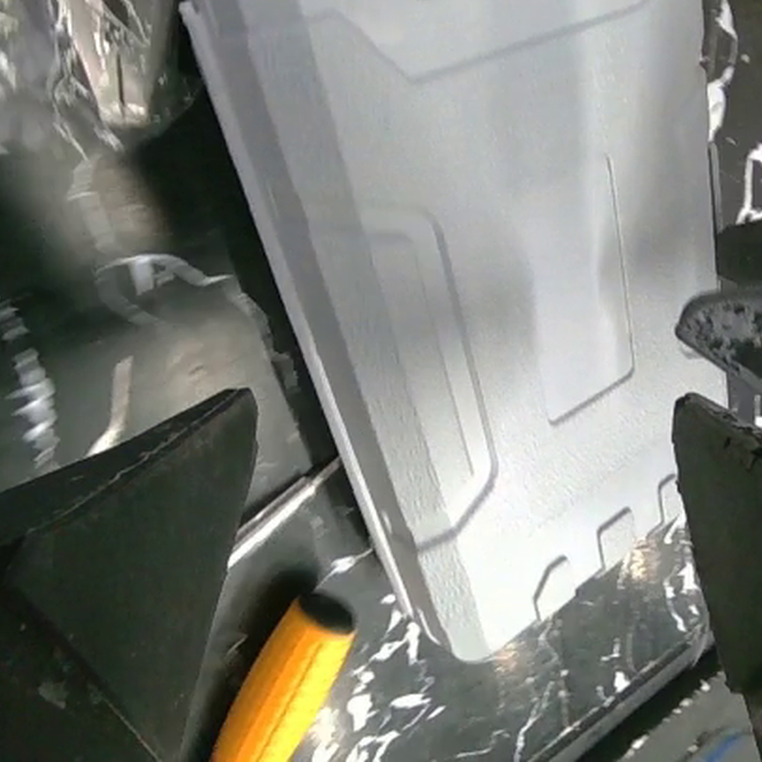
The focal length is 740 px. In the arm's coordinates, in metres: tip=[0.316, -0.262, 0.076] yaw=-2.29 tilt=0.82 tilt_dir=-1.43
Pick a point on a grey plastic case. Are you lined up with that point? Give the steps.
Grey plastic case: pixel (448, 47)
Where the gripper would land if it went straight down: (420, 389)
Offset right in the picture ≈ 0.005 m
Offset up in the picture ≈ 0.071 m
Picture right, in the arm's axes = (cos(yaw), sin(yaw)) = (cos(-2.29), sin(-2.29)) = (-0.659, -0.752)
Picture up, in the arm's axes = (-sin(yaw), cos(yaw)) = (0.752, -0.659)
Move = offset right · picture right + offset up · picture up = 0.005 · (-0.659, -0.752) + 0.071 · (0.752, -0.659) = (0.050, -0.051) m
Goal = tip + move = (0.316, -0.262) + (0.050, -0.051) = (0.366, -0.313) m
Distance to move = √(0.050² + (-0.051)²) = 0.071 m
Lined up (within 0.02 m)? 0.071 ≥ 0.02, so no
